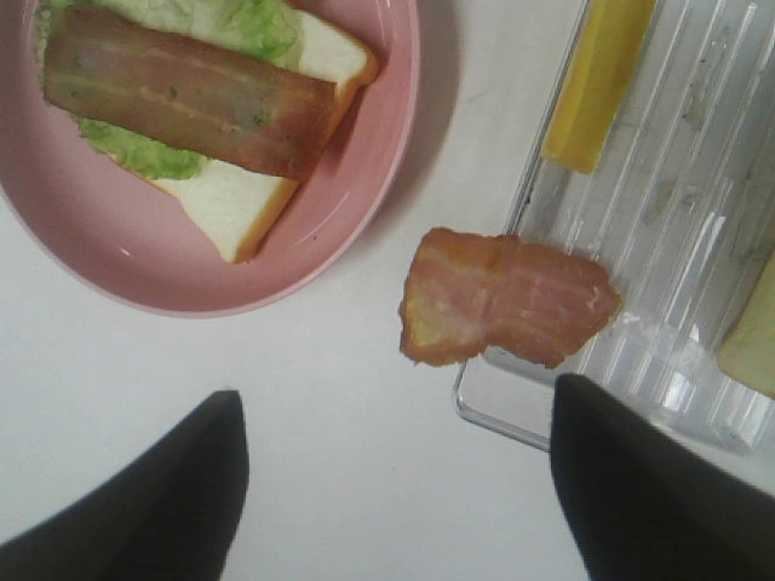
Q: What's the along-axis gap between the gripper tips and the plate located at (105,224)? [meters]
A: 0.181 meters
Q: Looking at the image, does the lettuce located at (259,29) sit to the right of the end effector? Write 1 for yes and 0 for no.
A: 0
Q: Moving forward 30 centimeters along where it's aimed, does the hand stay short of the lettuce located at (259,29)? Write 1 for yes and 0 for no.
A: 0
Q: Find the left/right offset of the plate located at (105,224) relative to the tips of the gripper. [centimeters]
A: 13.1 centimeters to the left
